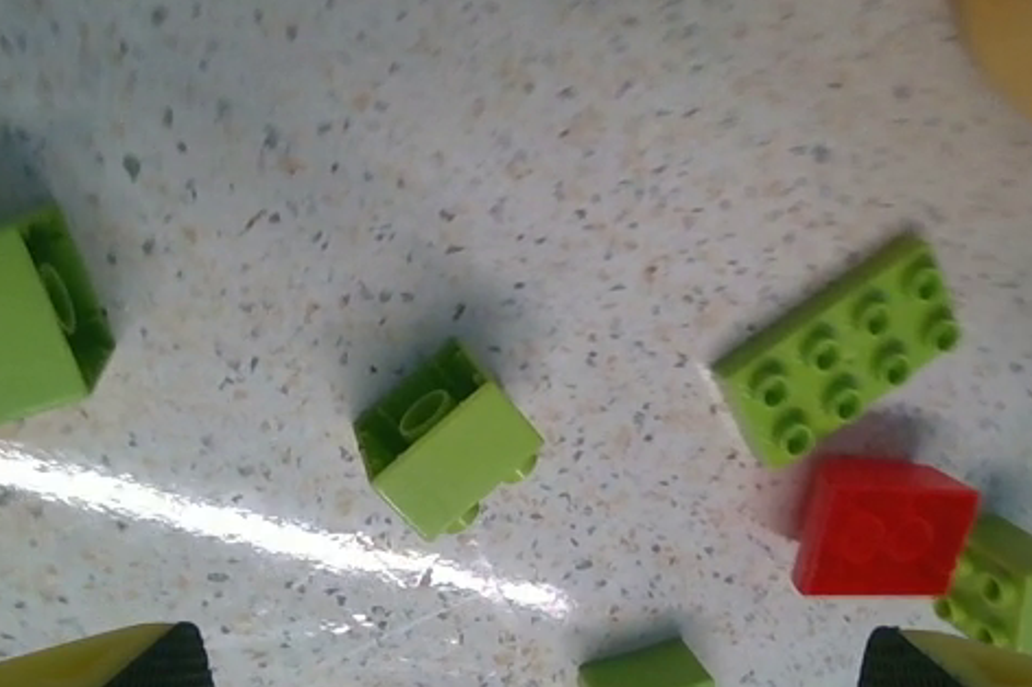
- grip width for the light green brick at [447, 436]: 3.1 cm
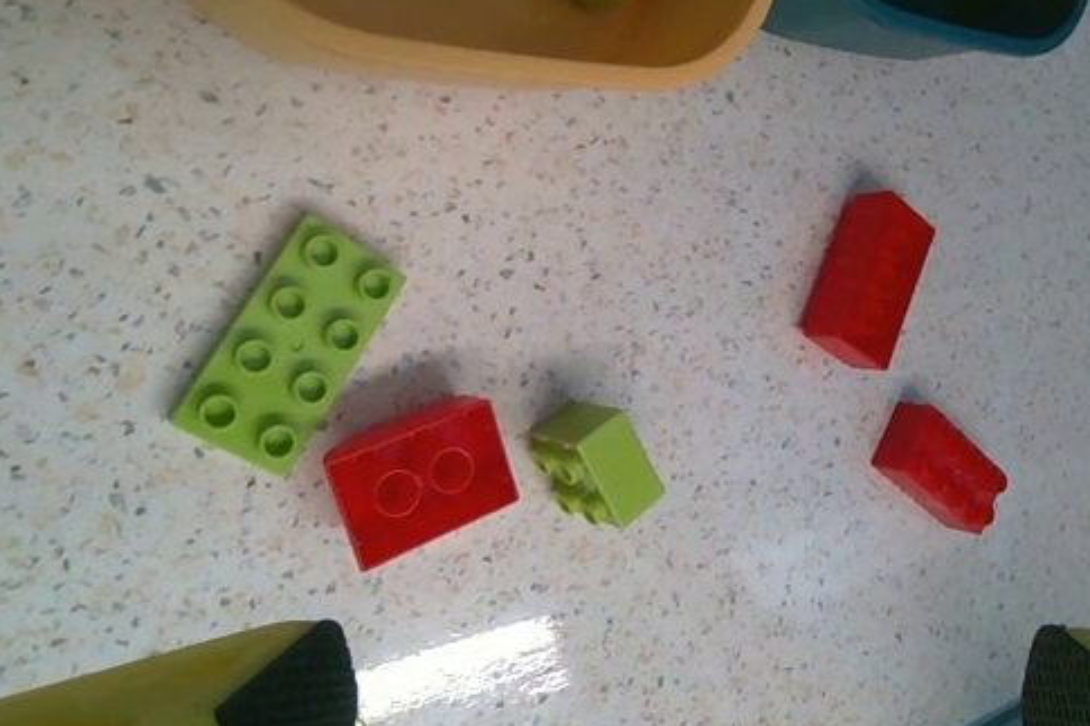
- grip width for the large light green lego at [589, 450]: 2.8 cm
